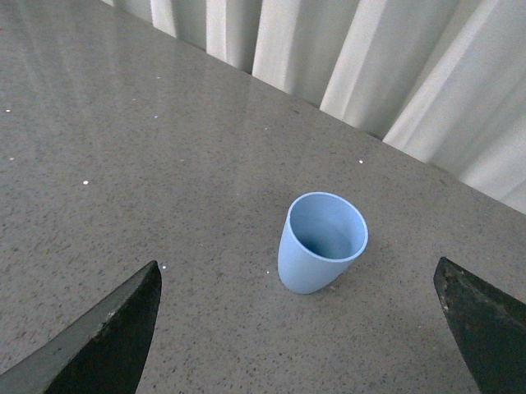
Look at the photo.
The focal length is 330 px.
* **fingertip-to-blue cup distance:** 0.262 m.
